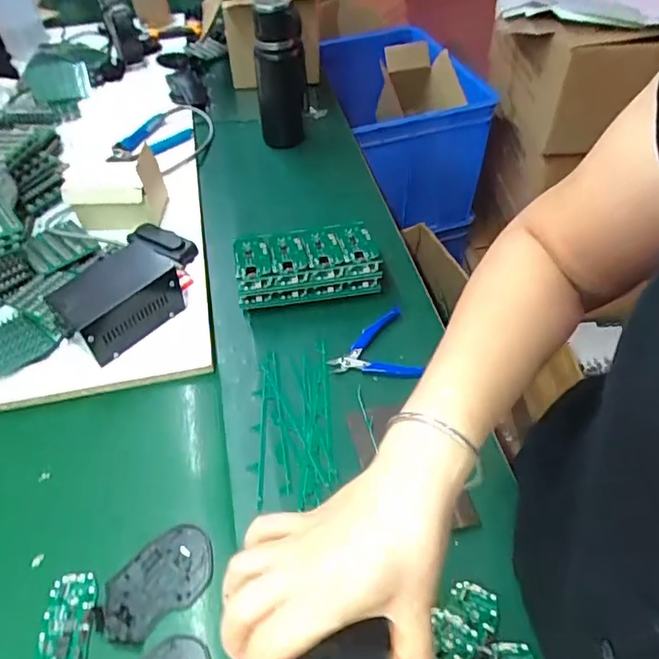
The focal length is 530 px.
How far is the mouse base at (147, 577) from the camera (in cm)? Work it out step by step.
Edge pixels: (104, 635), (209, 538)
Actual size ≈ 13.7 cm
Size in pixels = √((209 − 104)² + (635 − 538)²) = 143 px
Depth = focal length × actual size / size in pixels = 530 × 13.7 / 143 = 50.8 cm
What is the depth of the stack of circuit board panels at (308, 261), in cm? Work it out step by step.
Edge pixels: (235, 276), (381, 255)
Actual size ≈ 20.6 cm
Size in pixels = √((381 − 235)² + (276 − 255)²) = 148 px
Depth = focal length × actual size / size in pixels = 530 × 20.6 / 148 = 73.8 cm
